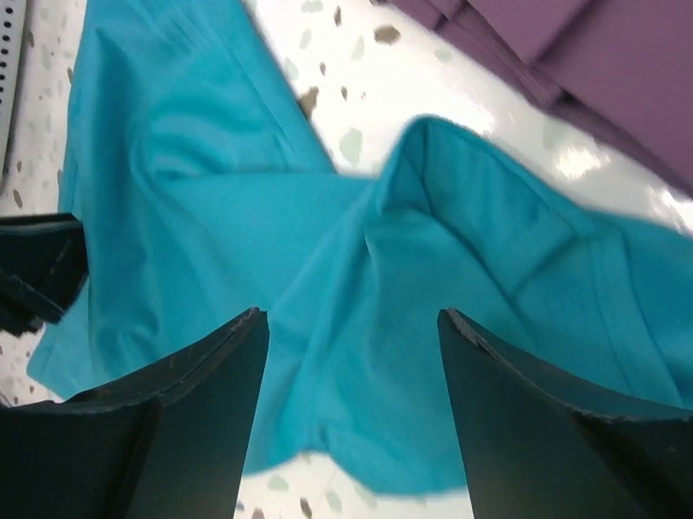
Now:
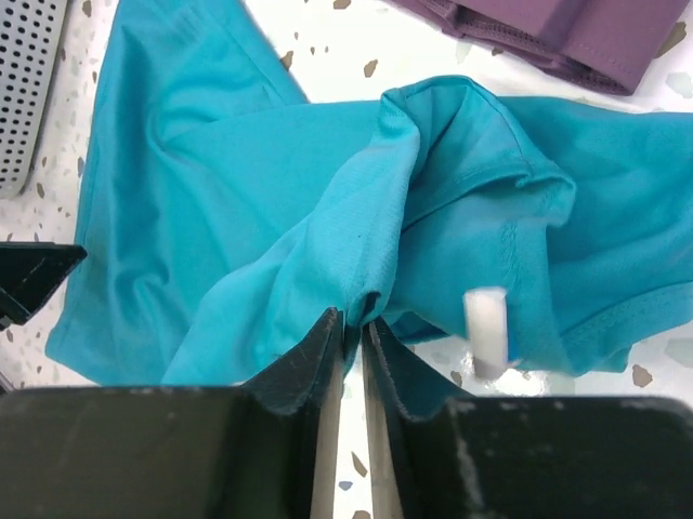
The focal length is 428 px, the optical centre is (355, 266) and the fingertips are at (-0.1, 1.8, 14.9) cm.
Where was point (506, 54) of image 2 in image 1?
[611, 151]
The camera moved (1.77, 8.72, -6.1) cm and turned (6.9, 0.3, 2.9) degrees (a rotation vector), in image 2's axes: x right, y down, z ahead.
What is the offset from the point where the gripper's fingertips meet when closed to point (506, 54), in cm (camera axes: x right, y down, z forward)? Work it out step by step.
Same point in image 1: (611, 151)
Lens distortion: small
Without the rotation = (611, 151) rotated by (-6.9, -0.3, -2.9) degrees = (597, 193)
Disparity in y = 193 - 54 = 139 px
Pixels from centre = 193 - 266 = -73 px
Depth = (focal length * move down - pixels from centre * move ahead) / disparity = (428 * 8.72 - (-73) * (-6.1)) / 139 = (3732.16 - 445.3) / 139 = 3286.86 / 139 = 23.6 cm
Right of the camera = (x - centre x) * depth / focal length = (506 - 355) * 23.6 / 428 = 8.3 cm
Down from the camera = (y - centre y) * depth / focal length = (54 - 266) * 23.6 / 428 = -11.7 cm
Offset = (right, down, depth) - fingertips = (8.3, -11.7, 23.6) - (-0.1, 1.8, 14.9) = (8.4, -13.5, 8.7) cm
Between the fingers? no
